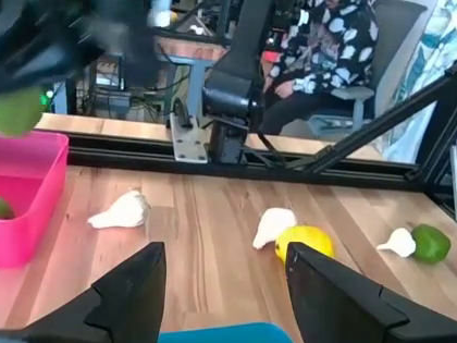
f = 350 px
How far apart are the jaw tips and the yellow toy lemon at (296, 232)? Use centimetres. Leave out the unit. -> 30.9
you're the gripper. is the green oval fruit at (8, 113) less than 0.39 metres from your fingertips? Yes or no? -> yes
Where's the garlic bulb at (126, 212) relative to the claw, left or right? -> left
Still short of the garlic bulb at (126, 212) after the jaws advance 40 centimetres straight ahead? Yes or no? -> no
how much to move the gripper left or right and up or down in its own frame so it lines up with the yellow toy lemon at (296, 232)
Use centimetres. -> right: 10.1, down: 11.7
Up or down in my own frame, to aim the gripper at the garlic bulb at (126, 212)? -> down
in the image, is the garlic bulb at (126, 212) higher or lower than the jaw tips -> higher
